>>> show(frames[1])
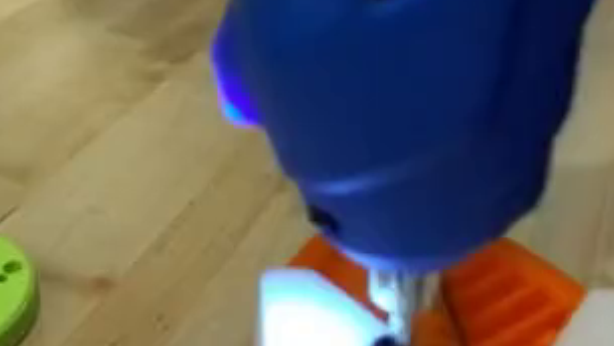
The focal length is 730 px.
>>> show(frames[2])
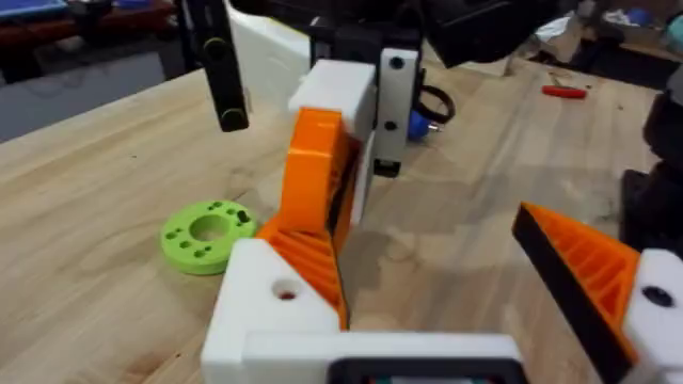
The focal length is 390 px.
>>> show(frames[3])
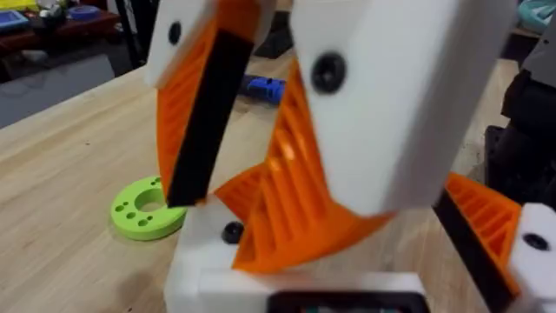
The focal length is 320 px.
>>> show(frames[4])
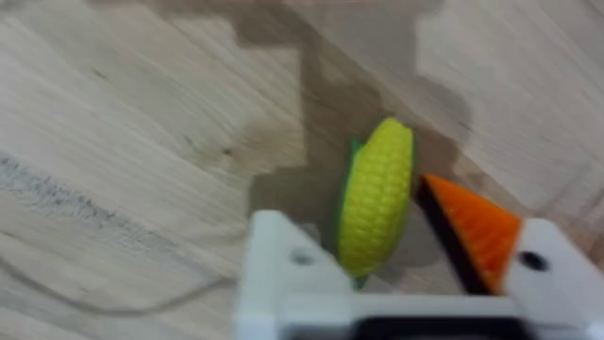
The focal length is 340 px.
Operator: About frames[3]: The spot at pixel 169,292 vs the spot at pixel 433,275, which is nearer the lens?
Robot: Looking at the spot at pixel 169,292 and the spot at pixel 433,275, what sits nearer the lens is the spot at pixel 169,292.
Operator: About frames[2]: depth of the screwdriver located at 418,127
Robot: The screwdriver located at 418,127 has a depth from the camera of 54.2 cm.
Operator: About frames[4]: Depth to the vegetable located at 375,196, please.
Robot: The vegetable located at 375,196 appears at a camera distance of 16.9 cm.
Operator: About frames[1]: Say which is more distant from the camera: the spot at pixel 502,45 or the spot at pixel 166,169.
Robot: Ranking the spot at pixel 502,45 and the spot at pixel 166,169 by depth, the farther comes out as the spot at pixel 166,169.
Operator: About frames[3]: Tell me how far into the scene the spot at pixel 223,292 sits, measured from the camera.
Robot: The distance from the camera to the spot at pixel 223,292 is 9.6 cm.
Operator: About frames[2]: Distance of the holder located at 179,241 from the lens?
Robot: From where the picture was taken, the holder located at 179,241 is about 35.9 cm away.
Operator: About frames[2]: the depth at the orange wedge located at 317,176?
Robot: In camera coordinates, the orange wedge located at 317,176 has a depth of 15.0 cm.
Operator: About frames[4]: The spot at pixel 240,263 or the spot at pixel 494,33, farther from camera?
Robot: For the spot at pixel 240,263 versus the spot at pixel 494,33, the deeper object is the spot at pixel 240,263.
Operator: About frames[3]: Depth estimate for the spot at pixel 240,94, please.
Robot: The spot at pixel 240,94 sits 61.3 cm from the camera.
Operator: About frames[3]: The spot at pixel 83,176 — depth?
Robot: The camera is separated from the spot at pixel 83,176 by 42.7 cm.
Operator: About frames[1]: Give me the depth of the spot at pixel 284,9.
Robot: Looking through the camera, the spot at pixel 284,9 is about 10.5 cm away.
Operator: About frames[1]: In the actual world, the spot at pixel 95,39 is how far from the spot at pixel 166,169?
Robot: Taking depth into account, the spot at pixel 95,39 and the spot at pixel 166,169 are 20.2 cm apart.
